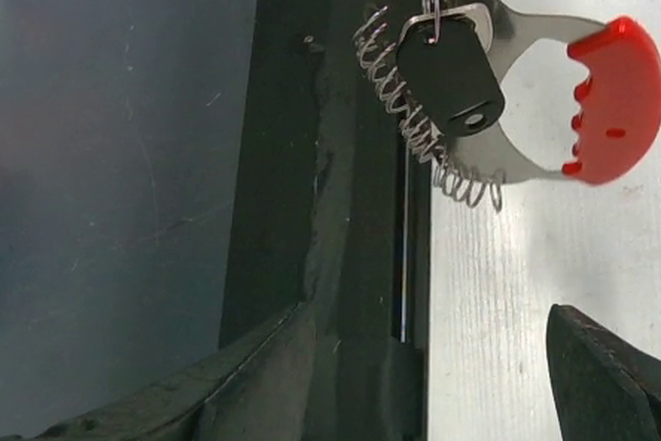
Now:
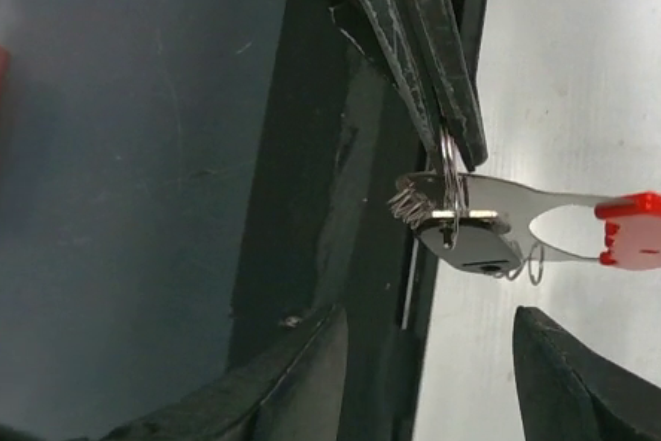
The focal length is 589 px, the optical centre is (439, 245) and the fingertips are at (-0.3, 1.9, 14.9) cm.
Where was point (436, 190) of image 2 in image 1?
[412, 3]
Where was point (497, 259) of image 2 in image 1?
[481, 104]
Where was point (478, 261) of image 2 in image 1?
[462, 112]
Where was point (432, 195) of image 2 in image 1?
[408, 9]
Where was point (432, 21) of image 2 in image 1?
out of view
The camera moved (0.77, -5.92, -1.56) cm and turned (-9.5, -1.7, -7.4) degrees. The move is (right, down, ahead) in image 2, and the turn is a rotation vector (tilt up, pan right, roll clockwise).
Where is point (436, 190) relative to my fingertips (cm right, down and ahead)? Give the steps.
In image 1: (412, 3)
Lens distortion: small
Corrected for the turn = (412, 3) rotated by (9.5, 1.7, 7.4) degrees = (469, -121)
Disparity in y = -121 - 190 = -311 px
Pixels from centre = -121 - 245 = -366 px
Depth = (focal length * move down - pixels from centre * move ahead) / disparity = (589 * (-5.92) - (-366) * (-1.56)) / (-311) = (-3486.88 - 570.96) / (-311) = -4057.84 / (-311) = 13.0 cm
Right of the camera = (x - centre x) * depth / focal length = (436 - 439) * 13.0 / 589 = -0.1 cm
Down from the camera = (y - centre y) * depth / focal length = (190 - 245) * 13.0 / 589 = -1.2 cm
From the fingertips = (right, down, depth) - fingertips = (-0.1, -1.2, 13.0) - (-0.3, 1.9, 14.9) = (0.2, -3.1, -1.9) cm
Between the fingers? no
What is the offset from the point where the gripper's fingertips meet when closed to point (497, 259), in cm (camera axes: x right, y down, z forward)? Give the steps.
In image 1: (481, 104)
Lens distortion: small
Corrected for the turn = (481, 104) rotated by (9.5, 1.7, 7.4) degrees = (527, 3)
Disparity in y = 3 - 259 = -256 px
Pixels from centre = 3 - 245 = -242 px
Depth = (focal length * move down - pixels from centre * move ahead) / disparity = (589 * (-5.92) - (-242) * (-1.56)) / (-256) = (-3486.88 - 377.52) / (-256) = -3864.4 / (-256) = 15.1 cm
Right of the camera = (x - centre x) * depth / focal length = (497 - 439) * 15.1 / 589 = 1.5 cm
Down from the camera = (y - centre y) * depth / focal length = (259 - 245) * 15.1 / 589 = 0.4 cm
From the fingertips = (right, down, depth) - fingertips = (1.5, 0.4, 15.1) - (-0.3, 1.9, 14.9) = (1.8, -1.5, 0.2) cm
Between the fingers? maybe
